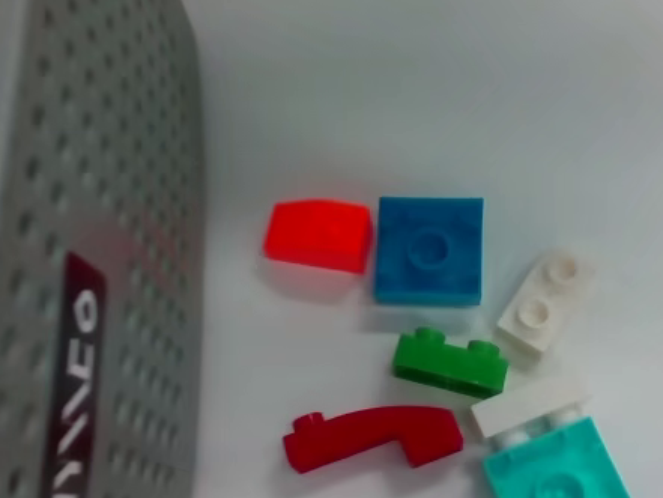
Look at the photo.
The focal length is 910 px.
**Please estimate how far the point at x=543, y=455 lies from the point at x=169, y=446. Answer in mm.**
It comes to 100 millimetres.

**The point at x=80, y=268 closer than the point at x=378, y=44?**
yes

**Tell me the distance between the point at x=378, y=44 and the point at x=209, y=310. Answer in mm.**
Best guess: 109 millimetres.

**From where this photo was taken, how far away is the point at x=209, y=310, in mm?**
I'd say 287 millimetres.

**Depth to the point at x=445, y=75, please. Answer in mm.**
Looks like 307 millimetres.

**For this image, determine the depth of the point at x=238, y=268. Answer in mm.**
291 millimetres.

